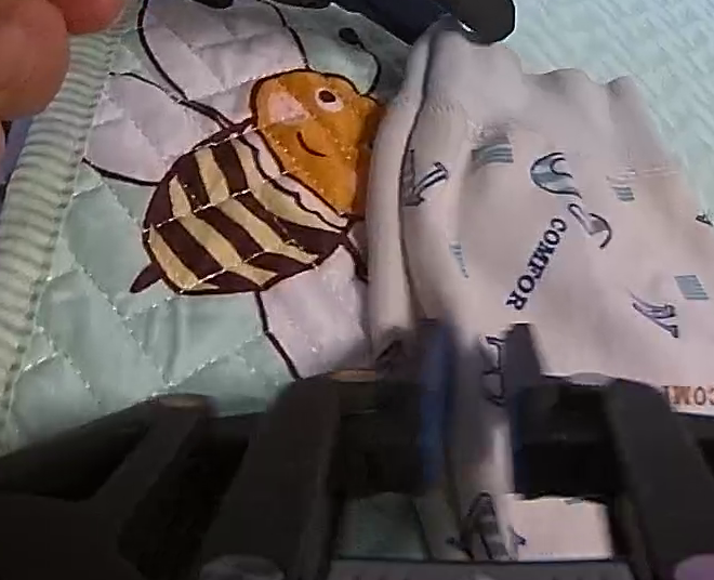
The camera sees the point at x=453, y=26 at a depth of 22.2cm.
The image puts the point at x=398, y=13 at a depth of 21.7cm.
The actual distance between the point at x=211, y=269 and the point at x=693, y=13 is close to 33.4cm.
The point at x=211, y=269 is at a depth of 16.1cm.
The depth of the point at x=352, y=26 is 23.5cm.
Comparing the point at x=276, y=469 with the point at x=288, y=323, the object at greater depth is the point at x=288, y=323.
